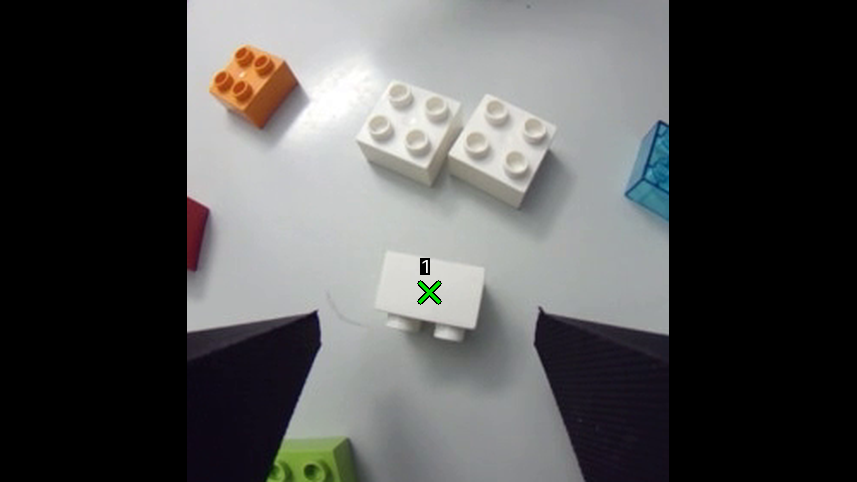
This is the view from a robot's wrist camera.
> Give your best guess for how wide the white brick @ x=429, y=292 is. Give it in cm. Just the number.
1.9
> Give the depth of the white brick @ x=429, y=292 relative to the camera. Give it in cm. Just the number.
11.6
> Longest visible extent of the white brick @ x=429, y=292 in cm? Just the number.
3.2
